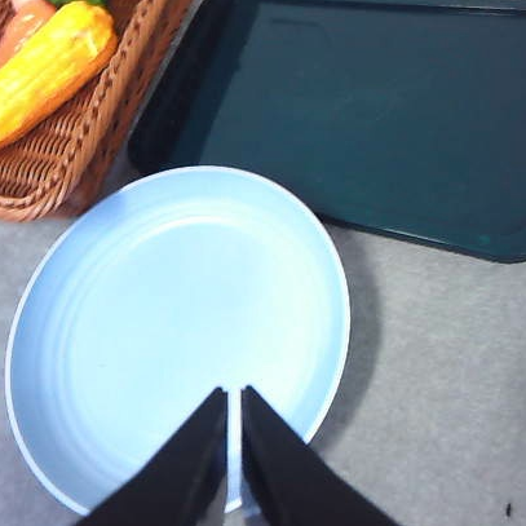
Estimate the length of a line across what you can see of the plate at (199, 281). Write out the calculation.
True size ≈ 19.3 cm
Edges: (5, 381), (343, 270)
Size in the image = √((343 - 5)² + (381 - 270)²) = 356 px
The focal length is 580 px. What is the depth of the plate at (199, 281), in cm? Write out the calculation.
Distance = focal length × true size / size in the image = 580 × 19.3 / 356 = 31.4 cm
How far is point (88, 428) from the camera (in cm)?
32.5
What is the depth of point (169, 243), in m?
0.36
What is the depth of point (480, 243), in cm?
28.9
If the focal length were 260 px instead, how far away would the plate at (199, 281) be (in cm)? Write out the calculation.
Distance = focal length × true size / size in the image = 260 × 19.3 / 356 = 14.1 cm
